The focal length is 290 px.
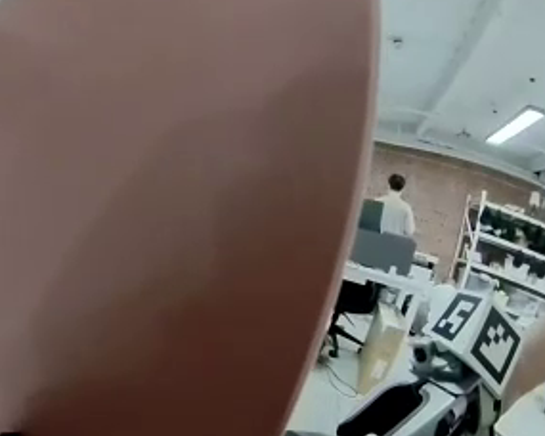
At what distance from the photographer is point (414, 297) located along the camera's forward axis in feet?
7.491

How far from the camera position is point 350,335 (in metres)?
2.560

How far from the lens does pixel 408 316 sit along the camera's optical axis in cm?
215.4

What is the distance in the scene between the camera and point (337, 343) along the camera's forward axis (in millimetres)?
2468

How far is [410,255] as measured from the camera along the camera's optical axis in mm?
2263

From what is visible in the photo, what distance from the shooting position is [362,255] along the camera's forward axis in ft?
7.561

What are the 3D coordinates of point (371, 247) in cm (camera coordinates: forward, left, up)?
(230.1, -74.2, -19.7)

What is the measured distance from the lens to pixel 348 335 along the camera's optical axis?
8.386ft

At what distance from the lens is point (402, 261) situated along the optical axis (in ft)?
7.434

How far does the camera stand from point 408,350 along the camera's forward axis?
2.362m
